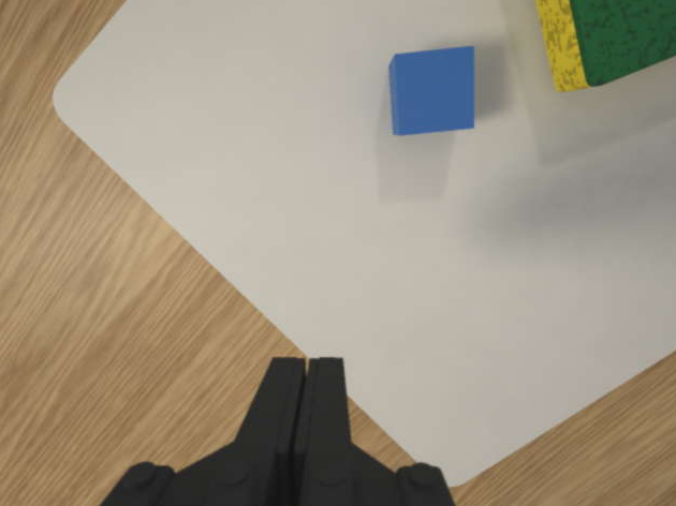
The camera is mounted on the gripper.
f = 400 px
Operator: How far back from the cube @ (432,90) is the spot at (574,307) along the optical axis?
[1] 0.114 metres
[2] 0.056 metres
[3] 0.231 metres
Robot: [2] 0.056 metres
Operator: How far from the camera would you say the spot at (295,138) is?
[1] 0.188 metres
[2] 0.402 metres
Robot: [1] 0.188 metres
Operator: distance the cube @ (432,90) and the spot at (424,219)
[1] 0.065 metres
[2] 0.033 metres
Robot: [1] 0.065 metres
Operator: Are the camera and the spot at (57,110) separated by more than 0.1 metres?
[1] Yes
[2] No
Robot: [1] Yes
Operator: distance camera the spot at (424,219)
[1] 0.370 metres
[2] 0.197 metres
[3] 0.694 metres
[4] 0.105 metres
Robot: [2] 0.197 metres
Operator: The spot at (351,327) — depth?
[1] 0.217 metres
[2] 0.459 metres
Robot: [1] 0.217 metres
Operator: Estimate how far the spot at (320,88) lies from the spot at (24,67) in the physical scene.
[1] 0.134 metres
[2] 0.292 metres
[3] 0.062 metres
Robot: [1] 0.134 metres
